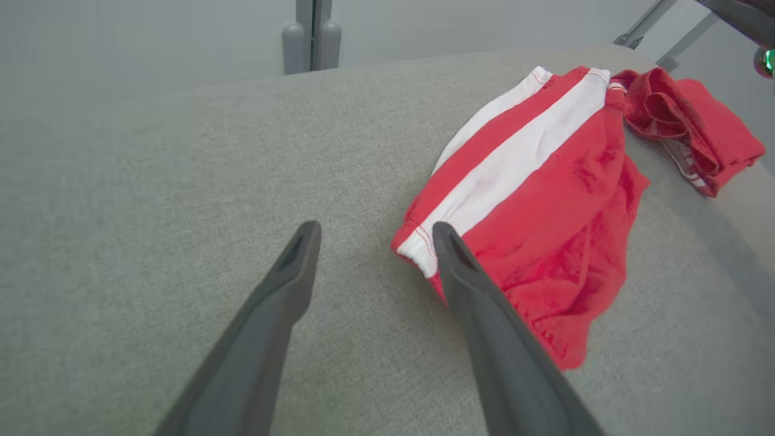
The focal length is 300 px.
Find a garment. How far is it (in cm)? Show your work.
Position in the image: (536, 185)
Opposite edges: (450, 140), (626, 244)
Span in pixels = √((626 − 450)² + (244 − 140)²) = 204 px
True span ≈ 16.2 cm
Distance from the camera = focal length × true span ÷ span in pixels = 300 × 16.2 ÷ 204 = 23.8 cm
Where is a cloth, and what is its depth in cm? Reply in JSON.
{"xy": [676, 115], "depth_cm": 31.2}
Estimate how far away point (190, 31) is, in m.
0.452
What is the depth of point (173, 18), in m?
0.425
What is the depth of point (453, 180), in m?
0.200
